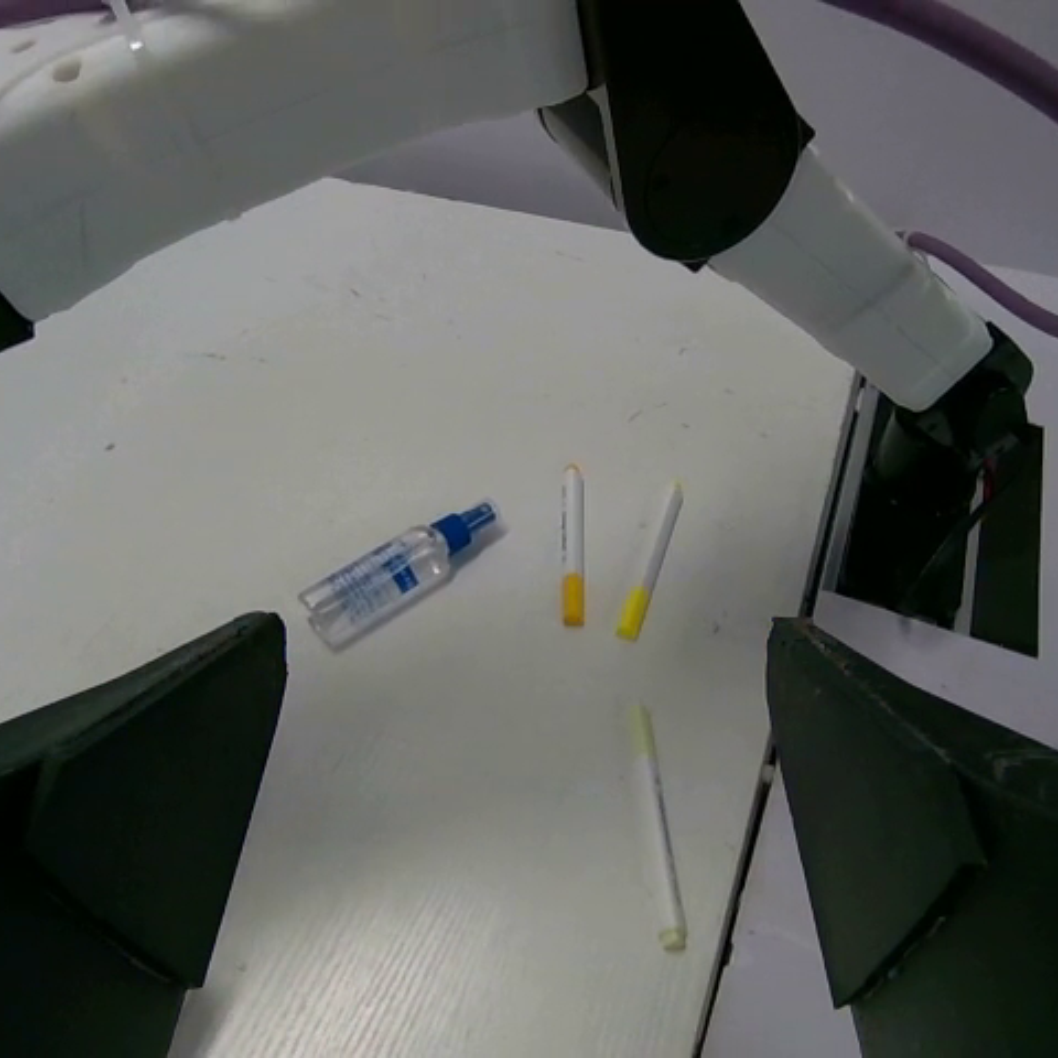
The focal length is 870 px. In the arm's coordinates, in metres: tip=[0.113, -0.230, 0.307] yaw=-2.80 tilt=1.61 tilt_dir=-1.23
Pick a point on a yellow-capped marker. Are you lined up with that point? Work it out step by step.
Yellow-capped marker: pixel (635, 607)
Spot straight below the gripper: (533, 1031)
Offset right in the picture ≈ 0.056 m
Offset up in the picture ≈ 0.222 m
Picture right, in the arm's axes = (cos(yaw), sin(yaw)) = (cos(-2.80), sin(-2.80)) = (-0.942, -0.335)
Picture up, in the arm's axes = (-sin(yaw), cos(yaw)) = (0.335, -0.942)
Move = offset right × picture right + offset up × picture up = 0.056 × (-0.942, -0.335) + 0.222 × (0.335, -0.942) = (0.022, -0.228) m
New position = tip + move = (0.113, -0.230) + (0.022, -0.228) = (0.135, -0.458) m
Distance to move = √(0.022² + (-0.228)²) = 0.229 m
Lined up (within 0.02 m)? 0.229 ≥ 0.02, so no
